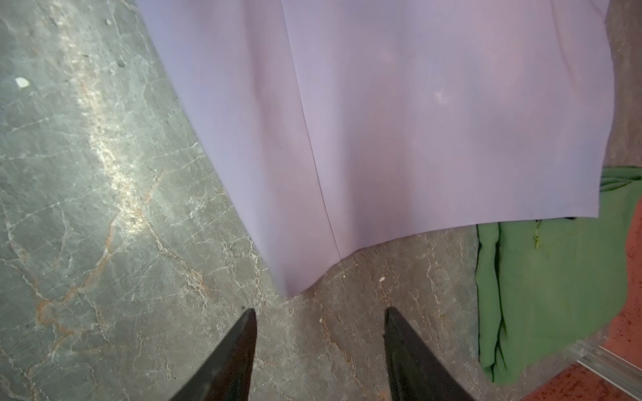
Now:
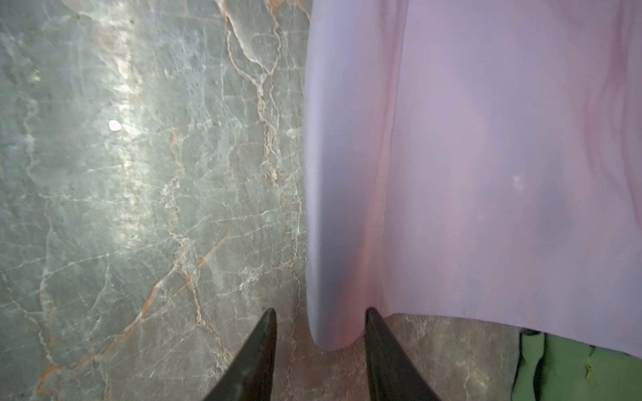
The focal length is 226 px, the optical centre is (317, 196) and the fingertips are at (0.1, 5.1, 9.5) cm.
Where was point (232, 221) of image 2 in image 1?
[165, 157]
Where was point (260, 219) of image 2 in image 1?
[192, 151]
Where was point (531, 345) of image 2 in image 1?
[484, 230]
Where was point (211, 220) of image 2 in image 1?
[145, 159]
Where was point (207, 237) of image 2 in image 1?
[146, 175]
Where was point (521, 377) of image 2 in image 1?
[480, 260]
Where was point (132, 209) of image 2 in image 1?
[66, 159]
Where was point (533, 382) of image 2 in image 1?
[494, 262]
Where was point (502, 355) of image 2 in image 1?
[461, 245]
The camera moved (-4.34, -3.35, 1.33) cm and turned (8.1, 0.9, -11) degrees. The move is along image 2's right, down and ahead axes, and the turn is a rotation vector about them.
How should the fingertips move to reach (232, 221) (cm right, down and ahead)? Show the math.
Match in image 1: (165, 157)
Lens distortion: small
Corrected for the turn = (165, 157) rotated by (-8.1, -0.9, 11) degrees = (171, 161)
Disparity in x = 171 - 232 = -61 px
Pixels from centre = 171 - 317 = -146 px
Depth = (focal length * move right - pixels from centre * move ahead) / disparity = (226 * (-4.34) - (-146) * 1.33) / (-61) = (-980.84 - (-194.18)) / (-61) = -786.66 / (-61) = 12.9 cm
Right of the camera = (x - centre x) * depth / focal length = (232 - 317) * 12.9 / 226 = -4.9 cm
Down from the camera = (y - centre y) * depth / focal length = (221 - 196) * 12.9 / 226 = 1.4 cm
Offset = (right, down, depth) - fingertips = (-4.9, 1.4, 12.9) - (0.1, 5.1, 9.5) = (-5.0, -3.7, 3.4) cm
If I closed now, would that point be between the fingertips? no
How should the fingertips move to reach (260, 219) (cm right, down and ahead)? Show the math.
Match in image 1: (192, 151)
Lens distortion: small
Corrected for the turn = (192, 151) rotated by (-8.1, -0.9, 11) degrees = (198, 160)
Disparity in x = 198 - 260 = -62 px
Pixels from centre = 198 - 317 = -119 px
Depth = (focal length * move right - pixels from centre * move ahead) / disparity = (226 * (-4.34) - (-119) * 1.33) / (-62) = (-980.84 - (-158.27)) / (-62) = -822.57 / (-62) = 13.3 cm
Right of the camera = (x - centre x) * depth / focal length = (260 - 317) * 13.3 / 226 = -3.4 cm
Down from the camera = (y - centre y) * depth / focal length = (219 - 196) * 13.3 / 226 = 1.4 cm
Offset = (right, down, depth) - fingertips = (-3.4, 1.4, 13.3) - (0.1, 5.1, 9.5) = (-3.5, -3.7, 3.8) cm
If I closed now, would that point be between the fingertips? no
